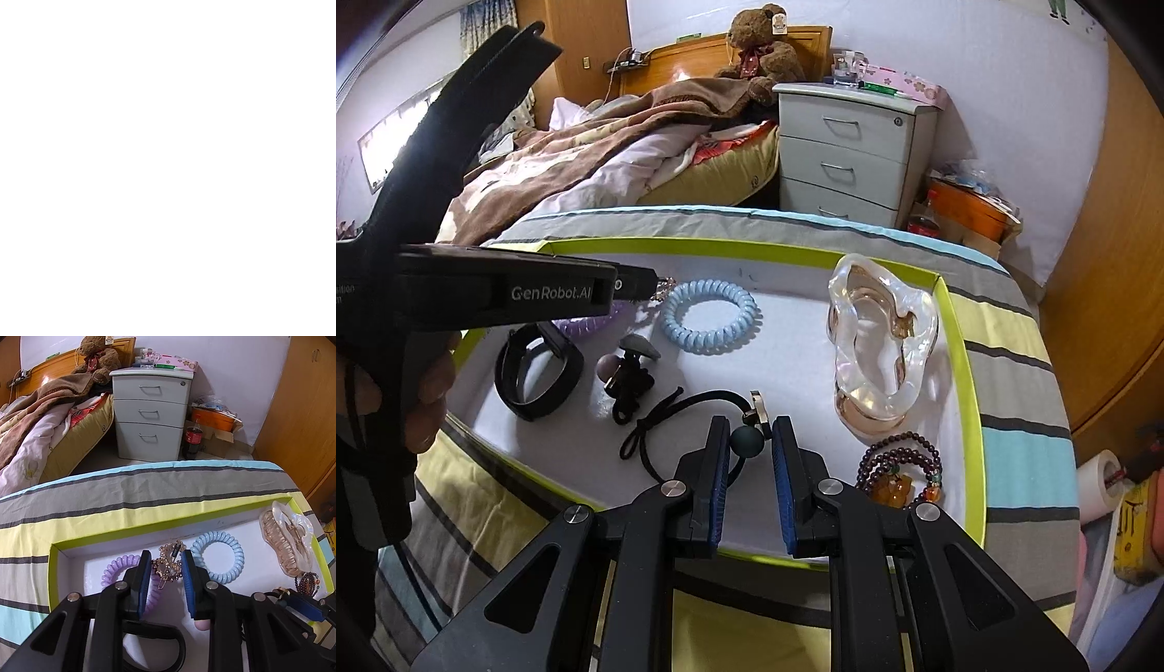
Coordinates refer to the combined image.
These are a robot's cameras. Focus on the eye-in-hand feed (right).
In this image, the depth of point column 756, row 335 is roughly 17.2 cm.
In this image, the depth of point column 861, row 387 is roughly 11.2 cm.
In this image, the depth of point column 767, row 426 is roughly 12.1 cm.
In this image, the depth of point column 760, row 149 is roughly 81.0 cm.
In this image, the depth of point column 731, row 414 is roughly 14.4 cm.
